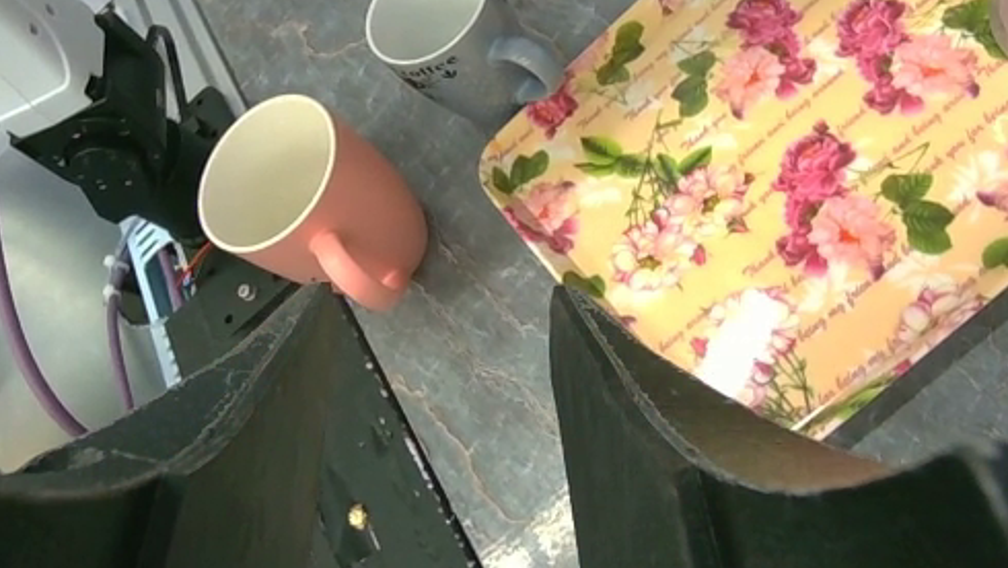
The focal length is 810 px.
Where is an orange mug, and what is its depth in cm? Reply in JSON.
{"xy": [295, 192], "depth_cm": 42.0}
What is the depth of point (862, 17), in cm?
36.2
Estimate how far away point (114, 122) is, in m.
0.417
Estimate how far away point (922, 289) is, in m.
0.307
